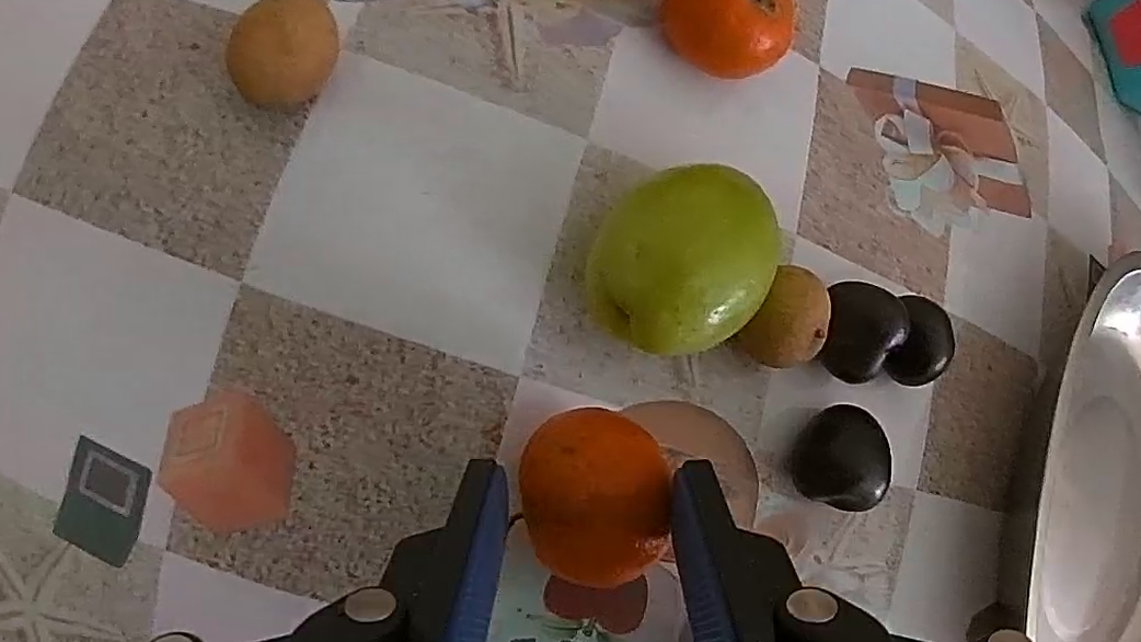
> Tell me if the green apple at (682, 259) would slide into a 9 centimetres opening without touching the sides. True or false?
true
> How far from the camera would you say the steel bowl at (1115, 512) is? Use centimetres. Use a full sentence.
Seen from the camera, the steel bowl at (1115, 512) lies at a depth of 24.0 centimetres.
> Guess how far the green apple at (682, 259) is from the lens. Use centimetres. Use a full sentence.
Relative to the camera, the green apple at (682, 259) sits at a depth of 13.4 centimetres.
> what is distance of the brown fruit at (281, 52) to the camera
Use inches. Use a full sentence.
The brown fruit at (281, 52) is at a depth of 4.9 inches.
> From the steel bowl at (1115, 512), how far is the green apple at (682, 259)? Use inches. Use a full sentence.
Measured in 3D, the distance from the steel bowl at (1115, 512) to the green apple at (682, 259) is 11.2 inches.
